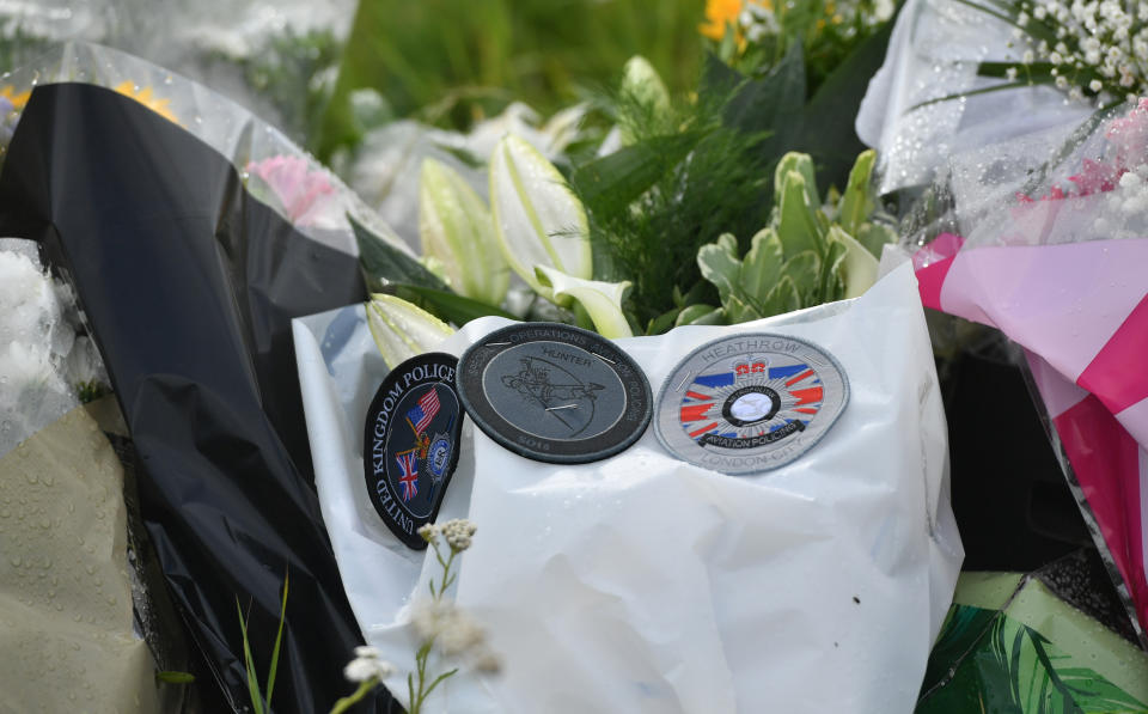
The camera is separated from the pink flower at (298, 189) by 81 cm.
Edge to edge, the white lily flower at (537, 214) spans 5 cm.
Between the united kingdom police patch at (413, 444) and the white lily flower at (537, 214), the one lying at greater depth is the white lily flower.
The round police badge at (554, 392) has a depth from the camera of 67 cm.
